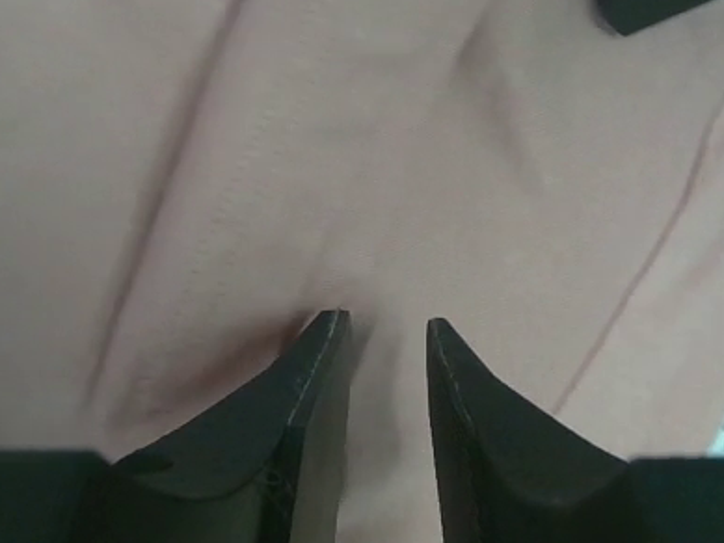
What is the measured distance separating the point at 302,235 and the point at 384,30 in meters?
0.050

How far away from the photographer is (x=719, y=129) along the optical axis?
224 mm

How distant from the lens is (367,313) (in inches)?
6.69

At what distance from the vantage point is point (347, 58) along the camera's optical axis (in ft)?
0.520

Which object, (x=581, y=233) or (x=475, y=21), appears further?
(x=581, y=233)

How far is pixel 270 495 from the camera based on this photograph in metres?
0.062

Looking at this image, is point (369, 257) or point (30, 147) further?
point (369, 257)

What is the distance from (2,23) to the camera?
126 millimetres

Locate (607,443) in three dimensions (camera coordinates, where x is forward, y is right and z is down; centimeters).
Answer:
(21.7, 7.3, 5.1)

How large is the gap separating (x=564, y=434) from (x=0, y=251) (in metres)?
0.101

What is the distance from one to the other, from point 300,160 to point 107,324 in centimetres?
5.1

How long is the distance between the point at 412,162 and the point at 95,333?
0.257 ft

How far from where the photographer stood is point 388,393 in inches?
6.91

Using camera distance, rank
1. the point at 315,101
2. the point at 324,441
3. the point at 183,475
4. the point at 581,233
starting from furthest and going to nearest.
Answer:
the point at 581,233
the point at 315,101
the point at 324,441
the point at 183,475

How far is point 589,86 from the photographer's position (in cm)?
19.5

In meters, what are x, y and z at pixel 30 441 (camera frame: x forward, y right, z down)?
(0.138, -0.061, 0.031)

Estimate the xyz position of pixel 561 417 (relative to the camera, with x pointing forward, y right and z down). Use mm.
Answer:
(206, 56, 41)

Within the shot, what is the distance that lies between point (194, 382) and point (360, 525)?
0.056m

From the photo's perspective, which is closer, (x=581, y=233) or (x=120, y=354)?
(x=120, y=354)

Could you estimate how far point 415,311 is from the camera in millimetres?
177

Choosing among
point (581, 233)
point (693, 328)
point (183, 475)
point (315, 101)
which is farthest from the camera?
point (693, 328)

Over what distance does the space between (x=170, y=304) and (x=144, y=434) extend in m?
0.026

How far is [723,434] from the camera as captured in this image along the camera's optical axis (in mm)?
246
